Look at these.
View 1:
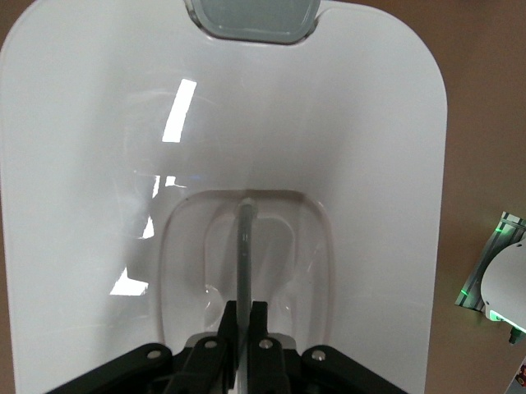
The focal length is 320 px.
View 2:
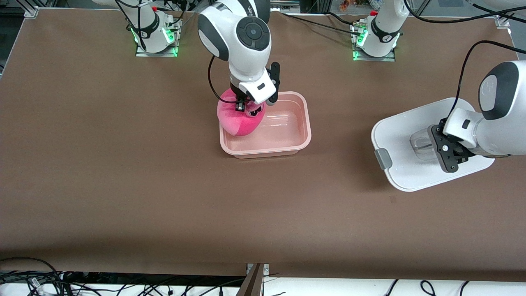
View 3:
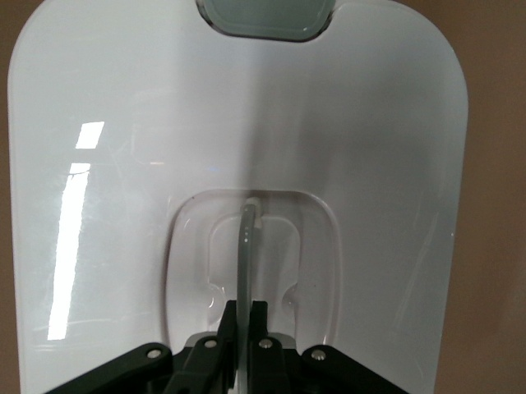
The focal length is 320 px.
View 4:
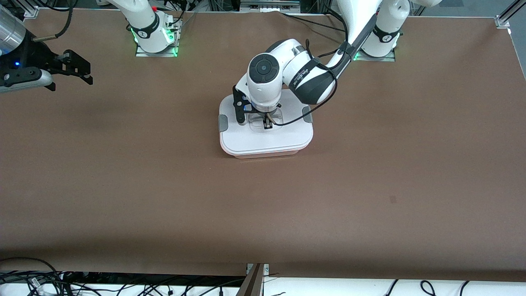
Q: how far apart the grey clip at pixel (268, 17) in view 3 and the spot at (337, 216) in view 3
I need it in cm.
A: 11.9 centimeters
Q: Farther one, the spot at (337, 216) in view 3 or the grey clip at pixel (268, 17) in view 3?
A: the spot at (337, 216) in view 3
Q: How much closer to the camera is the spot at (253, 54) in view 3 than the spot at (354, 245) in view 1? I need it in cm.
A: 7.6 centimeters
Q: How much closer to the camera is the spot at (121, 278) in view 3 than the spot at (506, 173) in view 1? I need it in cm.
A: 24.8 centimeters
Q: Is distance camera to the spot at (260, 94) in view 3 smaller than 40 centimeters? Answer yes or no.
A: yes
